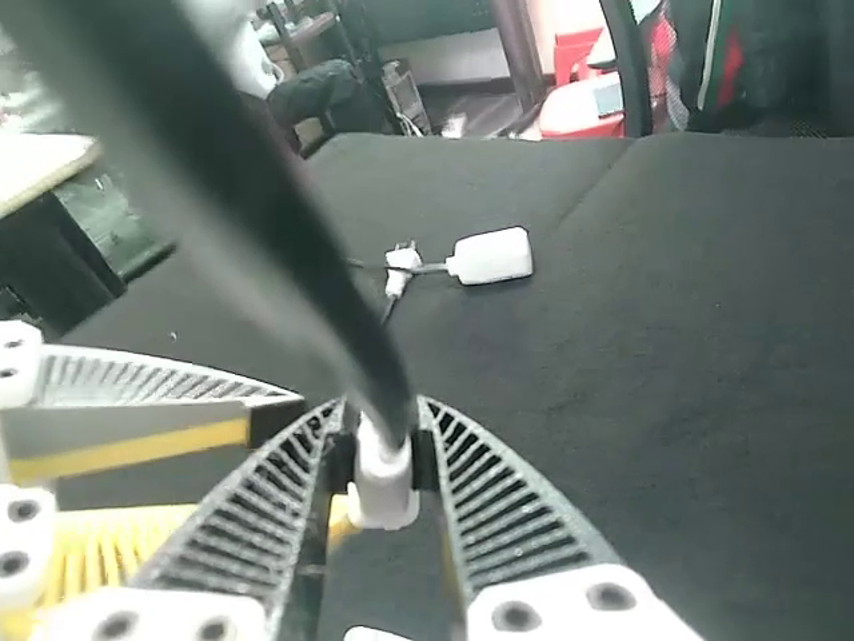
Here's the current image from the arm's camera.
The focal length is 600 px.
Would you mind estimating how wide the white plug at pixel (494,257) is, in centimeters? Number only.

3.3

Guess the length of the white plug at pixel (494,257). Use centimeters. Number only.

5.9

